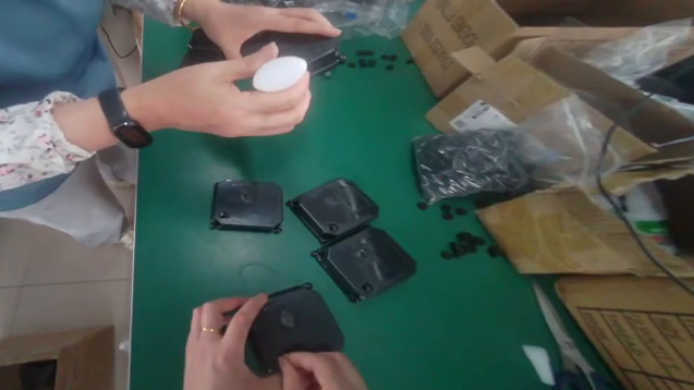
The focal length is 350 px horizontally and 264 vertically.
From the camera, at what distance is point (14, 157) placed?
17.1 centimetres

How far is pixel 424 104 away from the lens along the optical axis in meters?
0.674

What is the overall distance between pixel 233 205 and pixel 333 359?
219mm

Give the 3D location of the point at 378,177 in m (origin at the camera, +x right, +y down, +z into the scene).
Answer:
(0.044, -0.037, 0.580)

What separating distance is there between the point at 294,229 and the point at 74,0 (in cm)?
43.1

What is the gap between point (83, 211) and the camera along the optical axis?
58.2 cm

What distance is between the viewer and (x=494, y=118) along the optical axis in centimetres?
56.5

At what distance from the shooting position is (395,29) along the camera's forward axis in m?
0.746

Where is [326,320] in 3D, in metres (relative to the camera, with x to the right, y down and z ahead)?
(-0.029, 0.173, 0.432)

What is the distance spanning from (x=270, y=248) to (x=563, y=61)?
504 millimetres

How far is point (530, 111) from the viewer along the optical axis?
533mm

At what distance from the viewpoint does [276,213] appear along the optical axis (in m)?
0.466

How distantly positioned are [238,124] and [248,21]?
0.204m

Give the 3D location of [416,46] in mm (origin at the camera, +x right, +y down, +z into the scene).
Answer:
(138, -380, 702)

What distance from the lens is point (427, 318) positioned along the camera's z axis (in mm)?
524

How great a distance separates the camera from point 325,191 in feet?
1.618
